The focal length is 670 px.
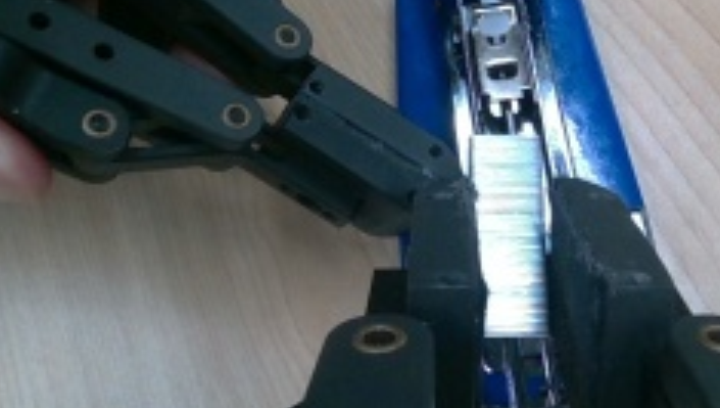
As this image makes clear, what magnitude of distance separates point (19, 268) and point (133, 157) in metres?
0.086

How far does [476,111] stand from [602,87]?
0.038 m

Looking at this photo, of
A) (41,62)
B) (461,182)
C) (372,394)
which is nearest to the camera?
(372,394)

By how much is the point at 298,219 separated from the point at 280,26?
5.8 centimetres

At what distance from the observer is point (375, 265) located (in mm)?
164

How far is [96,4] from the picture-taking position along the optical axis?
0.145 meters

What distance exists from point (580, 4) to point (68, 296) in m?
0.151

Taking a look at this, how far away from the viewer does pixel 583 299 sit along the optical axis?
7.5 cm

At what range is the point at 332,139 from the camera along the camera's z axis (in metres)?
0.127

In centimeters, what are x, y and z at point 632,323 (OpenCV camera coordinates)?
(3.0, 1.3, 6.9)

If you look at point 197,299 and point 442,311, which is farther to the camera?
point 197,299

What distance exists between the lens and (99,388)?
0.169 metres

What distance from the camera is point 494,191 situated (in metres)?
0.095

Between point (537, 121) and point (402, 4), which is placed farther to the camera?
point (402, 4)

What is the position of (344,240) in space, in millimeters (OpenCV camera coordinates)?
(-3, 9, 169)

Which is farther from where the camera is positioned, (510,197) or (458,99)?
(458,99)

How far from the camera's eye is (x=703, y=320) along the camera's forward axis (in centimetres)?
6.7

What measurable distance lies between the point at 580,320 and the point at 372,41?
13.1 centimetres

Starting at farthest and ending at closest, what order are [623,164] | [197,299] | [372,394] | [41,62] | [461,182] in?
[197,299] → [623,164] → [41,62] → [461,182] → [372,394]

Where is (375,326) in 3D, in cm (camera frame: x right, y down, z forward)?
(0.2, 1.3, 7.2)

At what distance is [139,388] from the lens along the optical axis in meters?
0.166

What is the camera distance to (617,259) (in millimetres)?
72
